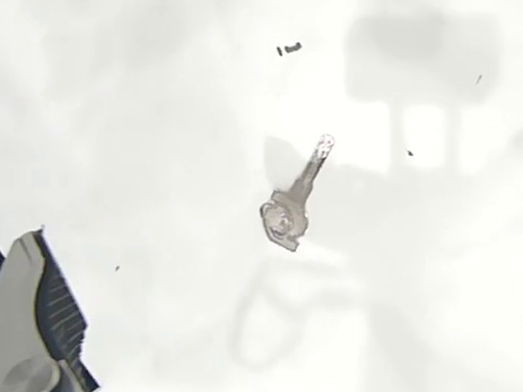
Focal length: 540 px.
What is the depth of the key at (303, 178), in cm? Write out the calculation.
Real span ≈ 6.3 cm
Edges: (272, 241), (325, 135)
Span in pixels = √((325 − 272)² + (241 − 135)²) = 119 px
Distance = focal length × real span ÷ span in pixels = 540 × 6.3 ÷ 119 = 28.6 cm
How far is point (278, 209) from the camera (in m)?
0.284
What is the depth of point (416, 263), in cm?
27.8
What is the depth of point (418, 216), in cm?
27.3
